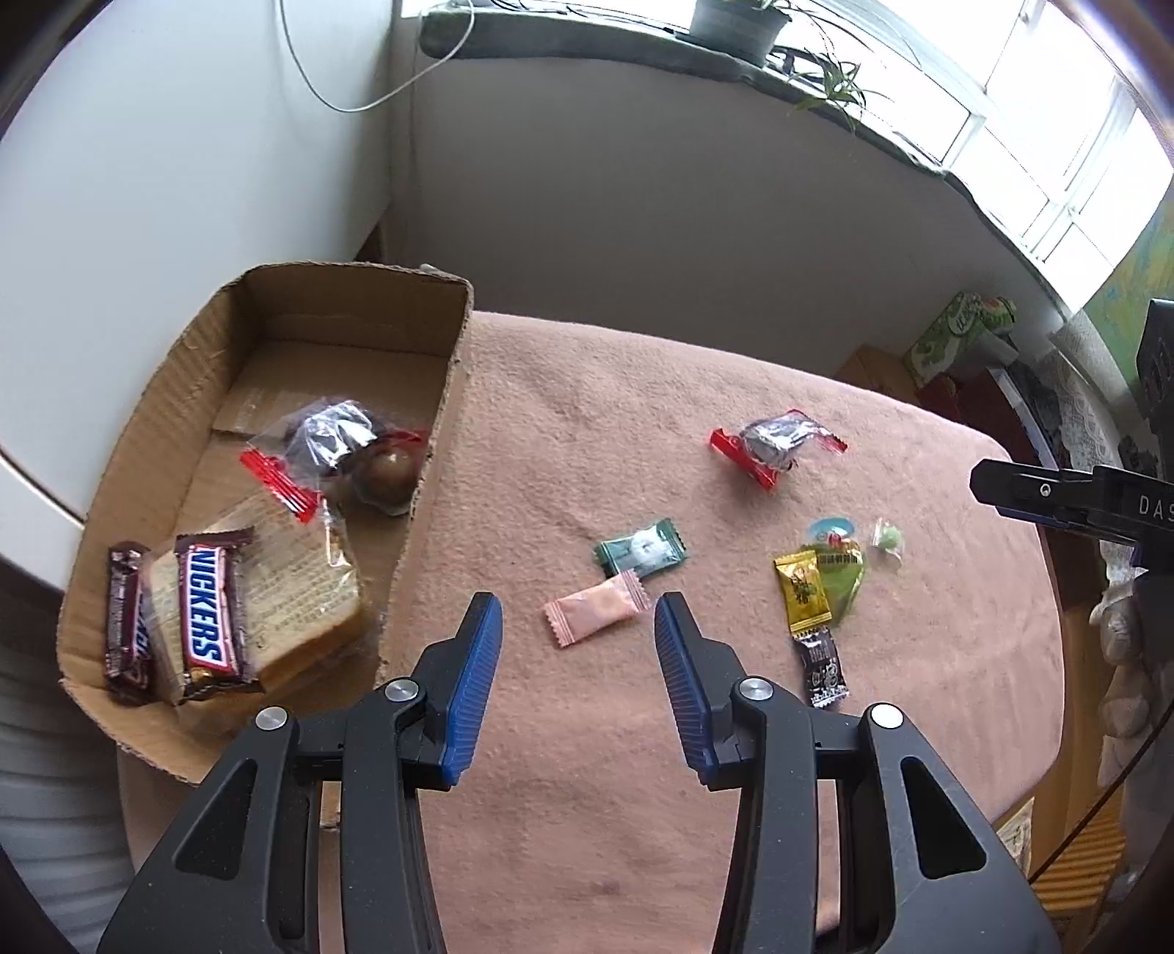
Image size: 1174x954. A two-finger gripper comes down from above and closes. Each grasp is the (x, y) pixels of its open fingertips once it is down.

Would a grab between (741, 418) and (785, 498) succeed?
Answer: Yes

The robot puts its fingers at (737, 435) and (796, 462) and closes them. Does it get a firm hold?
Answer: No

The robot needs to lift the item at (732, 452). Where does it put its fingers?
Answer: [[754, 418], [795, 485]]

